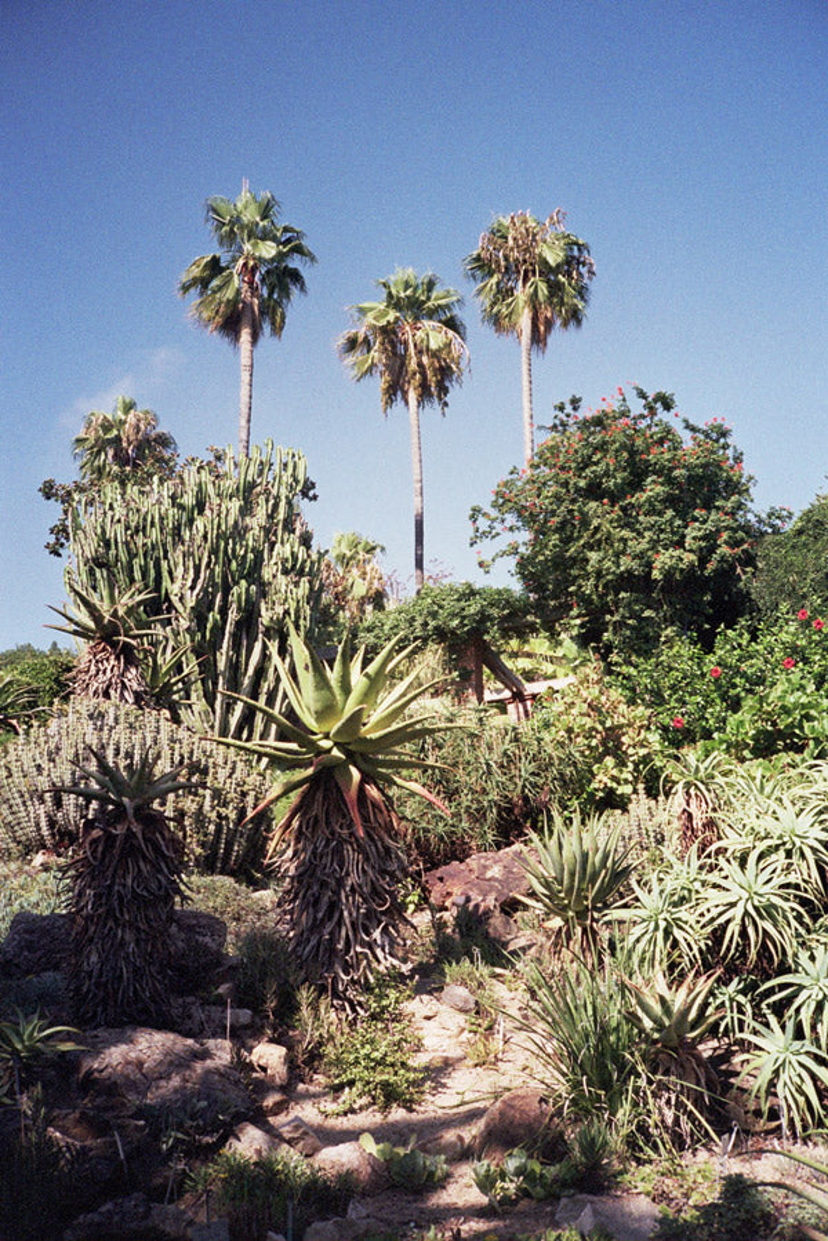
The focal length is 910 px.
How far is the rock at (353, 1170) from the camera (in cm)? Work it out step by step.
Edges: (315, 1154), (386, 1185)
Real size ≈ 38.1 cm
Size in the image = √((386 − 315)² + (1185 − 1154)²) = 77 px
Depth = focal length × real size ÷ size in the image = 910 × 38.1 ÷ 77 = 450.3 cm
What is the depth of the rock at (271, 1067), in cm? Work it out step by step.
Edges: (276, 1043), (276, 1086)
Real size ≈ 26.1 cm
Size in the image = 1086 − 1043 = 43 px
Depth = focal length × real size ÷ size in the image = 910 × 26.1 ÷ 43 = 552.3 cm
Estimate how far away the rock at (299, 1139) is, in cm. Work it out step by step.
Edges: (284, 1120), (315, 1154)
Real size ≈ 23.4 cm
Size in the image = √((315 − 284)² + (1154 − 1120)²) = 46 px
Depth = focal length × real size ÷ size in the image = 910 × 23.4 ÷ 46 = 462.9 cm
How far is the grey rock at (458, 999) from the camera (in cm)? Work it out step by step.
Edges: (441, 992), (476, 1007)
Real size ≈ 28.2 cm
Size in the image = √((476 − 441)² + (1007 − 992)²) = 38 px
Depth = focal length × real size ÷ size in the image = 910 × 28.2 ÷ 38 = 675.3 cm
